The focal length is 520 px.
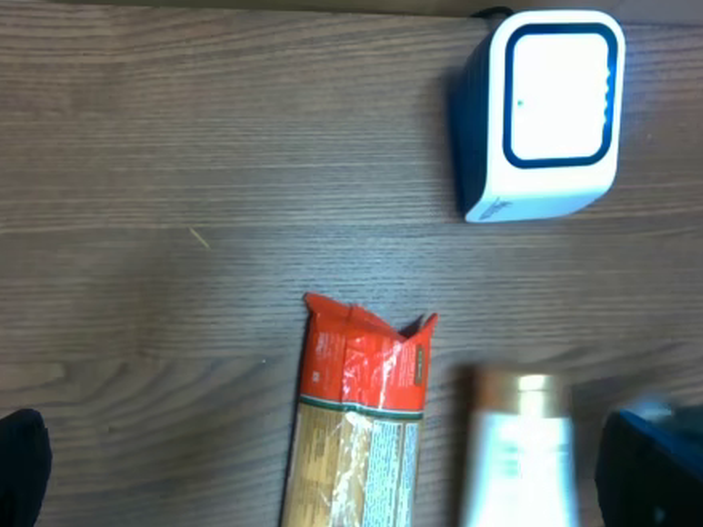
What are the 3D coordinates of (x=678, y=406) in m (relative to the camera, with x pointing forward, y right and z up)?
(0.400, 0.241, -0.106)

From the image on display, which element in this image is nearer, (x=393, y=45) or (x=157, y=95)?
(x=157, y=95)

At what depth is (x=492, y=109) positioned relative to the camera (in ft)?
1.057

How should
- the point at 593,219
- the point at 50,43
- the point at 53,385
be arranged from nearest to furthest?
the point at 53,385 → the point at 50,43 → the point at 593,219

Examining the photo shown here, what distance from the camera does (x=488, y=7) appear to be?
1.319 ft

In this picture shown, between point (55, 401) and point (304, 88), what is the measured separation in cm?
27.6

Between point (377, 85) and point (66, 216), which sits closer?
point (66, 216)

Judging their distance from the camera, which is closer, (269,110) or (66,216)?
(66,216)

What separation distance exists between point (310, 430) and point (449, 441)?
0.341 feet

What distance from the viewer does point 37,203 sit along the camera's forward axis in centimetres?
33.7

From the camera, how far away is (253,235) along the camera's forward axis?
36.0 centimetres

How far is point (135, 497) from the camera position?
1.071 ft

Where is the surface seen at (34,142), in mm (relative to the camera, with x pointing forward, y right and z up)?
(341, -219, 83)

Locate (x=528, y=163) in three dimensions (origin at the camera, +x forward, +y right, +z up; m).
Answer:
(0.331, 0.109, 0.062)

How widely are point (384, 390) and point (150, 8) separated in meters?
0.316

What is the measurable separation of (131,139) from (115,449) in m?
0.210

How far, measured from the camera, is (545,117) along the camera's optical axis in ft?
1.075

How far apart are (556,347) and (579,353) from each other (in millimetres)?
18

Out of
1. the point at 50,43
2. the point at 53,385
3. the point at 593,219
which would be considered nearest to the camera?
the point at 53,385

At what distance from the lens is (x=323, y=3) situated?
38.3 centimetres

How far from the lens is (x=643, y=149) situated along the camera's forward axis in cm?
42.2

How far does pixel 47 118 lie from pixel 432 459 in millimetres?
357

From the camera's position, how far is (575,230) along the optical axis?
40.3cm
